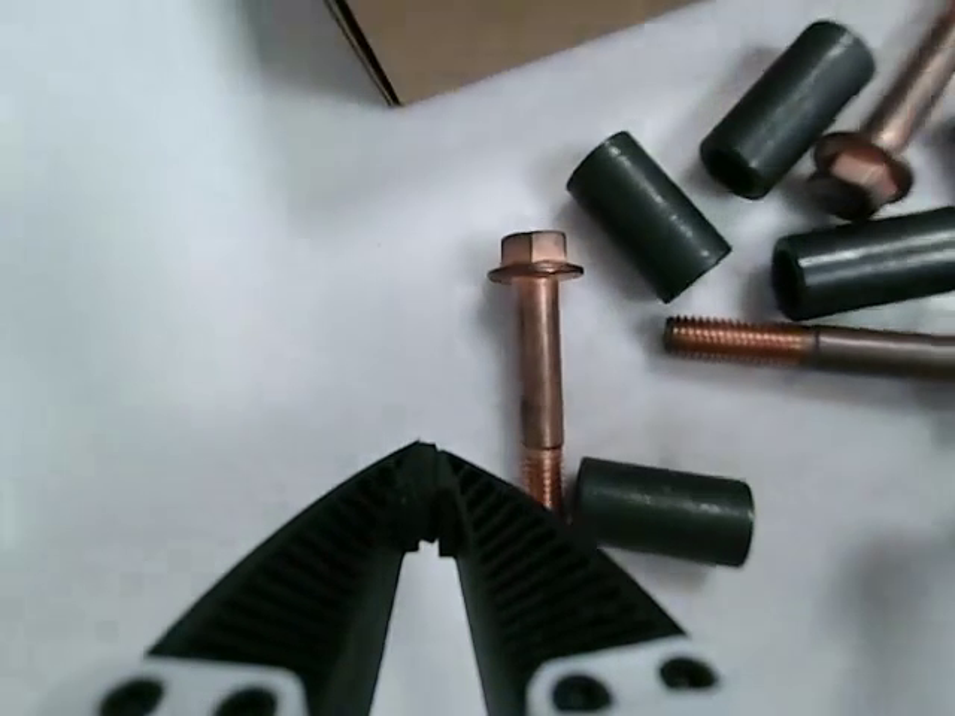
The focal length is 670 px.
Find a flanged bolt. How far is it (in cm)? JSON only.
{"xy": [542, 360], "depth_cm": 15.0}
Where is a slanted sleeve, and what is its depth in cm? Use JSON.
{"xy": [649, 212], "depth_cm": 14.3}
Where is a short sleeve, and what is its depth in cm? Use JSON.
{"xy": [663, 512], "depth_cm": 14.0}
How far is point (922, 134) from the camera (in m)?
0.153
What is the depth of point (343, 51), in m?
0.168
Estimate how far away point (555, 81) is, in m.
0.161
